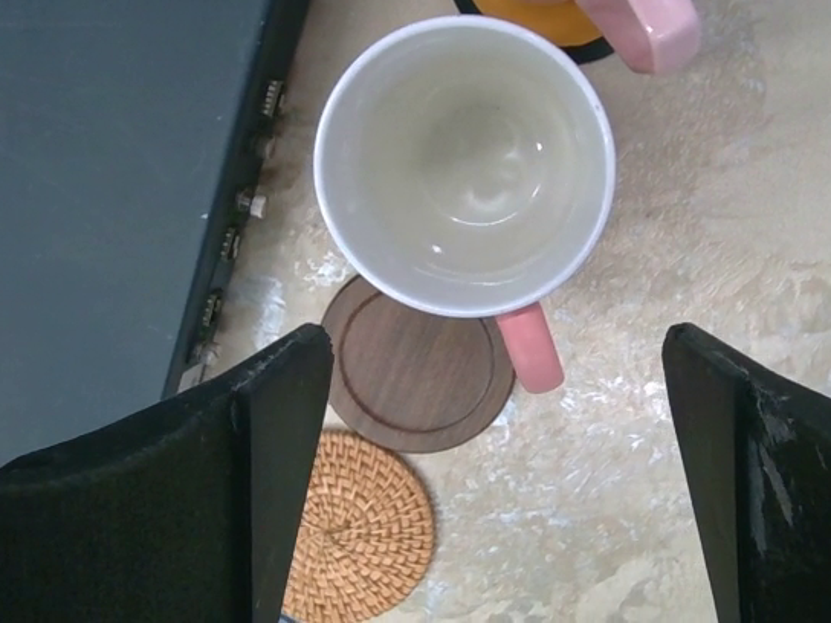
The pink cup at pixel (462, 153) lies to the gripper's left.
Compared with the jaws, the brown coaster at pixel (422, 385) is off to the left.
